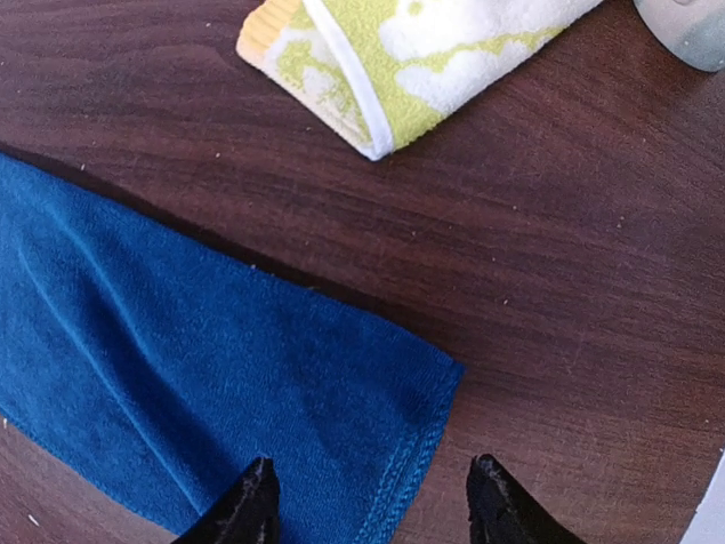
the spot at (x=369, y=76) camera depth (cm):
12.1
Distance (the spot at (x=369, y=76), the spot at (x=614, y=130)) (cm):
10.7
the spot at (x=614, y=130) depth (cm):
13.4
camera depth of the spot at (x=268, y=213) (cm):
14.3
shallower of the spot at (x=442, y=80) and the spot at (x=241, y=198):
spot at (x=442, y=80)
